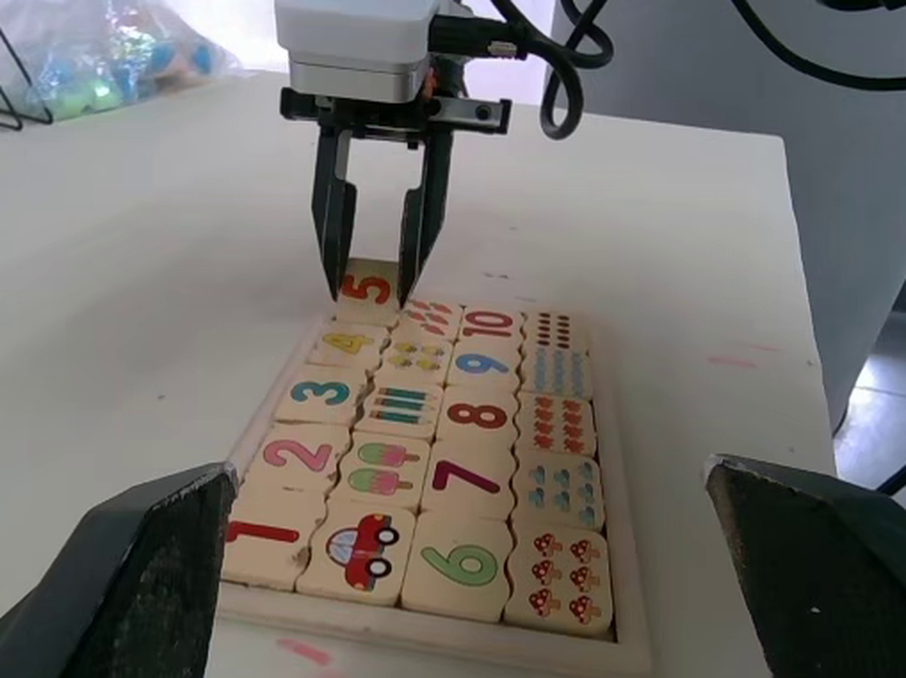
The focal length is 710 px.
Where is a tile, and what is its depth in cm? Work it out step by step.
Location: (456, 566)
Endpoints: (410, 558), (505, 573)
Apparent size = √((505 − 410)² + (573 − 558)²) = 96 px
True size ≈ 2.7 cm
Depth = focal length × true size ÷ apparent size = 710 × 2.7 ÷ 96 = 20.0 cm
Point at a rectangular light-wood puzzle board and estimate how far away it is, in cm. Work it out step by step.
Location: (433, 500)
Endpoints: (247, 430), (626, 493)
Apparent size = √((626 − 247)² + (493 − 430)²) = 384 px
True size ≈ 12.9 cm
Depth = focal length × true size ÷ apparent size = 710 × 12.9 ÷ 384 = 23.9 cm
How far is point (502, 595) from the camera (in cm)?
18.9
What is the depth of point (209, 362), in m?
0.285
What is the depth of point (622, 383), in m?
0.290
